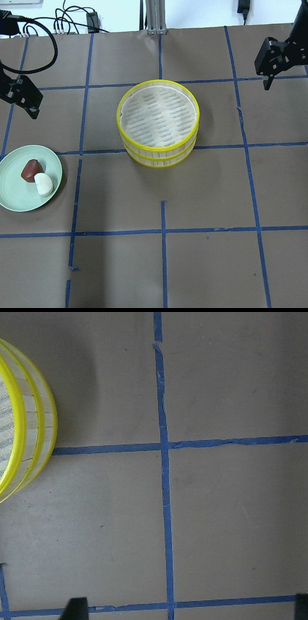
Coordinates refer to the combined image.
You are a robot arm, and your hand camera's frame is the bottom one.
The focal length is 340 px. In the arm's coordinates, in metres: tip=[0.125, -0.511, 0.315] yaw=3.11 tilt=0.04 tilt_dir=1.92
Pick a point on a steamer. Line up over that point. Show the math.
Steamer: pixel (38, 429)
Going straight down, the gripper lands at: (170, 494)
Gap right in the picture ≈ -0.147 m
Gap up in the picture ≈ 0.089 m
Picture right, in the arm's axes = (cos(yaw), sin(yaw)) = (cos(3.11), sin(3.11)) = (-1.000, 0.032)
Picture up, in the arm's axes = (-sin(yaw), cos(yaw)) = (-0.032, -1.000)
Move = gap right × picture right + gap up × picture up = -0.147 × (-1.000, 0.032) + 0.089 × (-0.032, -1.000) = (0.144, -0.094) m
Target = tip + move = (0.125, -0.511) + (0.144, -0.094) = (0.269, -0.605) m
Distance to move = √(0.144² + (-0.094)²) = 0.172 m
Already lined up (within 0.02 m)? 0.172 ≥ 0.02, so no
